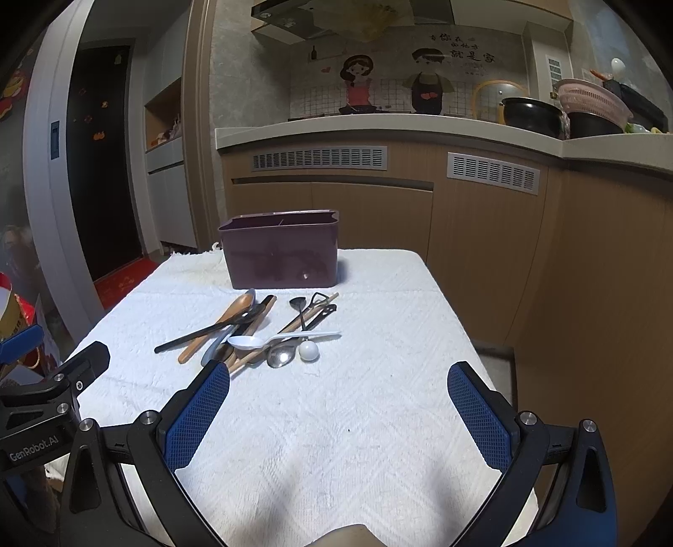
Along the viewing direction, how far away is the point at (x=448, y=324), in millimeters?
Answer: 323 mm
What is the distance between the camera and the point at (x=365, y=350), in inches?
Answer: 11.3 in
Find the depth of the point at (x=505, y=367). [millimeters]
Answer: 844 mm
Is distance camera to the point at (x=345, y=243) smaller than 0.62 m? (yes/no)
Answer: no
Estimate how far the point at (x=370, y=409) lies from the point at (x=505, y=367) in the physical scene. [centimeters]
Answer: 92.5 cm
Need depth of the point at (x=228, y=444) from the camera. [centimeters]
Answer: 17.7 cm
